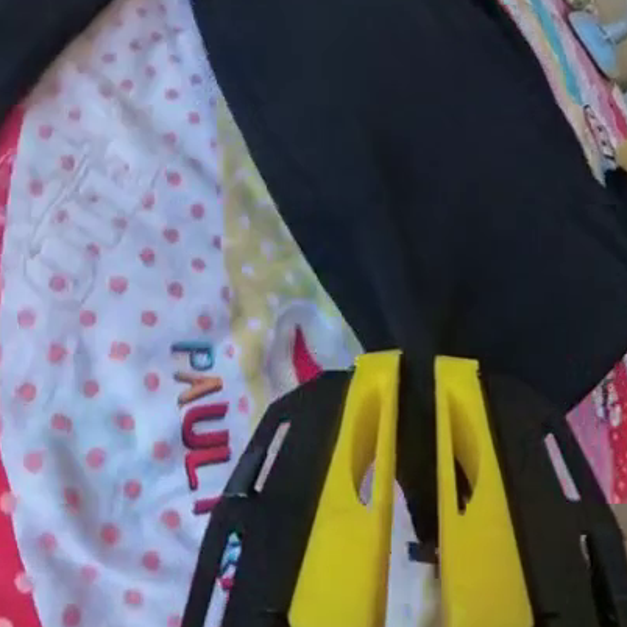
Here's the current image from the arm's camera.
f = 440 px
How far is the surface at (301, 297) from where the picture was taken (inches)? Tell me briefly. I'd say 11.2 in.
From the camera's point of view, which is nearer: the surface at (479, 545) or the surface at (612, 122)? Tell me briefly. The nearer one is the surface at (479, 545).
How far away from the viewer does the surface at (85, 409) sit (inches)? Tell me briefly. The surface at (85, 409) sits about 7.9 in away.
